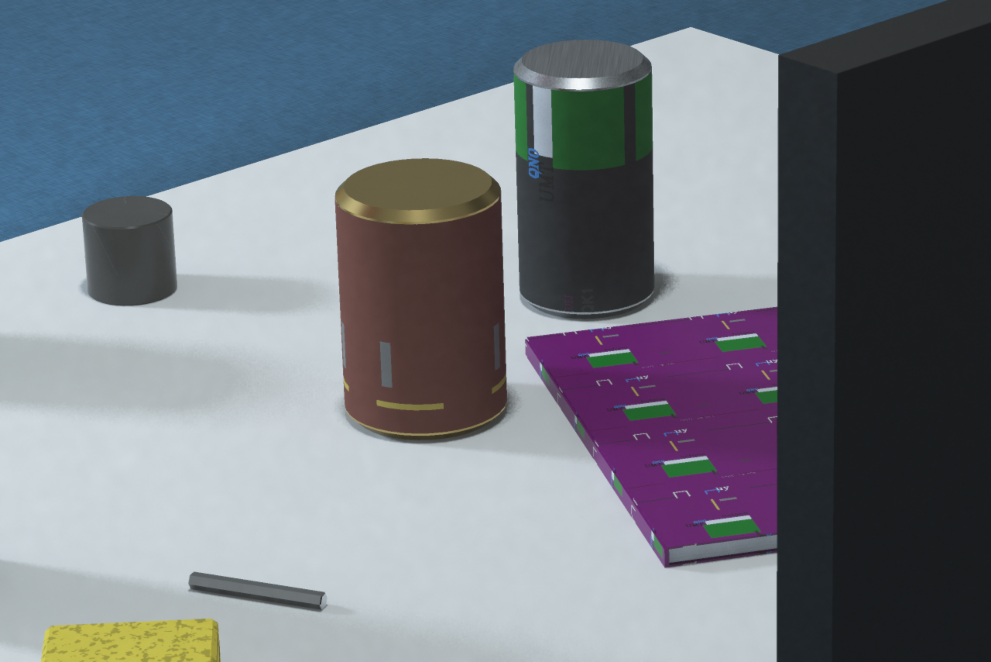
Prompt: check: width of the cylinder located at (129,250) < 0.018m?
(a) No (b) Yes
Response: a

Prompt: So how far away from us is the cylinder located at (129,250) in this picture?
(a) 1.1m (b) 1.8m
Response: b

Prompt: is the can located at (584,177) over 0.1m wide
(a) No (b) Yes
Response: a

Prompt: Where along the depth axis is the can located at (584,177), counting from the camera?
(a) 0.9m (b) 1.7m (c) 3.4m
Response: b

